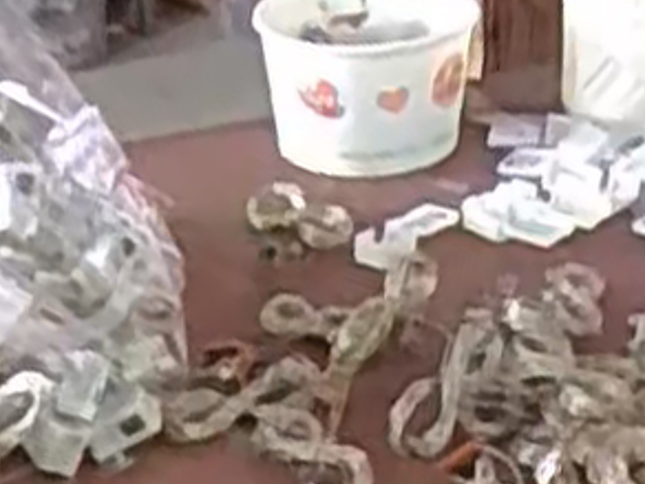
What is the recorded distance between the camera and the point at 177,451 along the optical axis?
0.591 metres

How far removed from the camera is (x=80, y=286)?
1.934 ft

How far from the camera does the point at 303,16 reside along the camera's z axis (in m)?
0.855

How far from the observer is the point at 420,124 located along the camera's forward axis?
2.670ft

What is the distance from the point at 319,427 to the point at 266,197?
196 mm

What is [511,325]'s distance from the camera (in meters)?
0.610

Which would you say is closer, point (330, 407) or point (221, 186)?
point (330, 407)

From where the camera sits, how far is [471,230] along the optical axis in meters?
0.758

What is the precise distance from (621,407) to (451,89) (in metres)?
0.287

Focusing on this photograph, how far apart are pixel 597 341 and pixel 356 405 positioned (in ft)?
0.339

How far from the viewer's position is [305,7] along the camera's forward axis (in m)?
0.853

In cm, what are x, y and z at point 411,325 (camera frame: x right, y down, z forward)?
(3.6, 3.3, 64.3)

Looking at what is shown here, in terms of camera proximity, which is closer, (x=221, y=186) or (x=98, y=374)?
(x=98, y=374)

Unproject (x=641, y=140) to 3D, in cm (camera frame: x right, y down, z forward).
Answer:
(16.0, -5.1, 80.6)

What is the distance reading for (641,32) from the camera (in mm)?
887

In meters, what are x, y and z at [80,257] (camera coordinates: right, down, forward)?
(-0.087, 0.006, 0.590)

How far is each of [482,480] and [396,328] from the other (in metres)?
0.110

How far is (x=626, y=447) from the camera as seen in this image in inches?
21.11

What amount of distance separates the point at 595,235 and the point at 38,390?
11.28 inches

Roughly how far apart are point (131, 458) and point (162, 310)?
5.4 centimetres
